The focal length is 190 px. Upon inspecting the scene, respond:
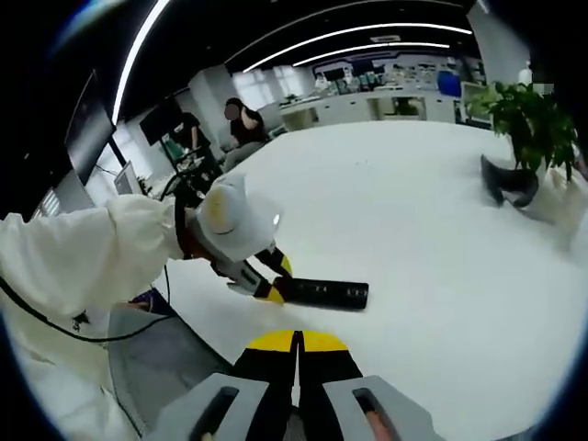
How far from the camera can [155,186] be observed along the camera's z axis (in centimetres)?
223.1

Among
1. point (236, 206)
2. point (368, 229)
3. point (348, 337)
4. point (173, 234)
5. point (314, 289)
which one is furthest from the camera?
point (368, 229)

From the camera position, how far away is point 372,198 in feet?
1.301

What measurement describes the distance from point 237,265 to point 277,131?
2.202 meters

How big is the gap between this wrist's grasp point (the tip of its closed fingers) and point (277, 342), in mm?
46

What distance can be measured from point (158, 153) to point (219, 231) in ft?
12.639

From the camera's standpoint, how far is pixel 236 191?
13.9 centimetres

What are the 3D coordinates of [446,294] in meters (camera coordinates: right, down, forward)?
(0.209, 0.080, 0.200)

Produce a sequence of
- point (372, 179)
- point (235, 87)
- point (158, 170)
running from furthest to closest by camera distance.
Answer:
1. point (235, 87)
2. point (158, 170)
3. point (372, 179)

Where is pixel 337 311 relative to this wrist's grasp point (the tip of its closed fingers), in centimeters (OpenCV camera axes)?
(4.6, 4.9, 12.2)

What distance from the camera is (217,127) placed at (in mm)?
3289

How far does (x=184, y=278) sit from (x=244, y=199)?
39.1cm

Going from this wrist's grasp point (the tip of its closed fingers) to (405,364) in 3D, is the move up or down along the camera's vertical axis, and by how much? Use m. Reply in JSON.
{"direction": "down", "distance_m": 0.095}

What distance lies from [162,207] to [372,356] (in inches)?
11.49

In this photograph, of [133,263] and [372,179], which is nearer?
[133,263]

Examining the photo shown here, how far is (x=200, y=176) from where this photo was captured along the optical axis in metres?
2.084

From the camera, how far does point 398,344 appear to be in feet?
0.610

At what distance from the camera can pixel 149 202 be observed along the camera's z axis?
0.162 m

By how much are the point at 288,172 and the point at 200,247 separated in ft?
1.711

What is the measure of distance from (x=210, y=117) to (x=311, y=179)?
3916mm

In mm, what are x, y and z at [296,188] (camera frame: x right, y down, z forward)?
(1, -135, 538)

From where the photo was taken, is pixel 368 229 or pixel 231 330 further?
pixel 368 229

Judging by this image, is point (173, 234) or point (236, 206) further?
point (173, 234)

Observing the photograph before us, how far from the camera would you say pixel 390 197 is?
381 mm

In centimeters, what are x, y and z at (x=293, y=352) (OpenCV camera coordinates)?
(-0.1, 5.4, 7.9)

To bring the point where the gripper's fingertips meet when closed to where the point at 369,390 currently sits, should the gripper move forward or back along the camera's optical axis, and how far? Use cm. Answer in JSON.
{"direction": "back", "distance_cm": 8.0}

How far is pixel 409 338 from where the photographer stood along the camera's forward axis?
185 mm
